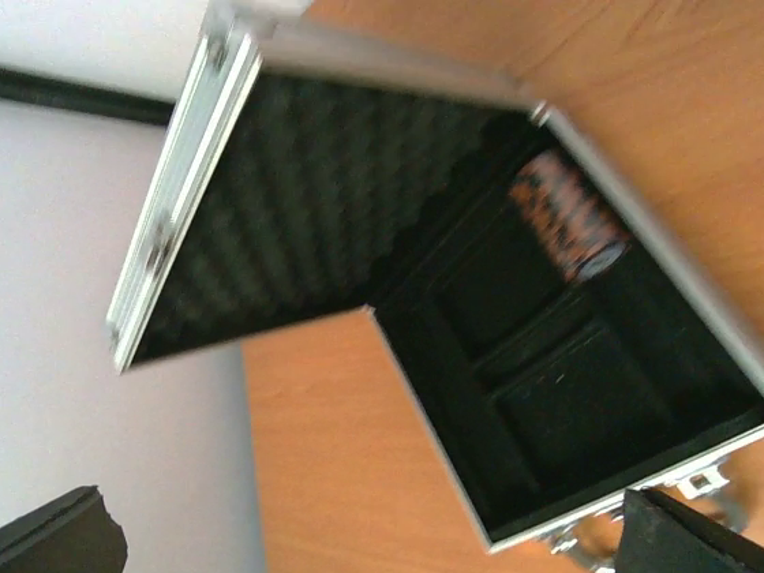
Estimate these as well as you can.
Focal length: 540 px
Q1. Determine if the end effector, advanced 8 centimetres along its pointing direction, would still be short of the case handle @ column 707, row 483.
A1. yes

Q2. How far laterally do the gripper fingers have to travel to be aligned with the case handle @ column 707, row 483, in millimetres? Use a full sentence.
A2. I need to move sideways to line up with the case handle @ column 707, row 483, and the move is 168 millimetres to the right.

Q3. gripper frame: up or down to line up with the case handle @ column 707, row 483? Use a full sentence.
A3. To aim directly at the case handle @ column 707, row 483, the end effector must shift, in its own frame, down.

